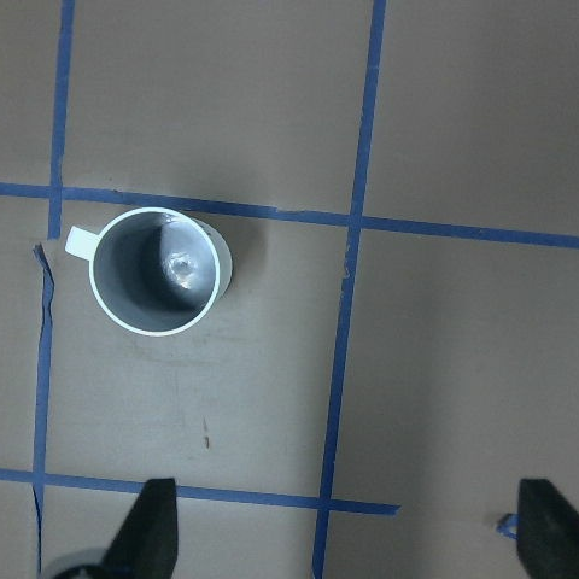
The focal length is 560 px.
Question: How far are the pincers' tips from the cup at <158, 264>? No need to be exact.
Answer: Around 33 cm, I'd say.

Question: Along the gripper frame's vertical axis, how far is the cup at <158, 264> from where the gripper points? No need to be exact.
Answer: Shift 5 cm up.

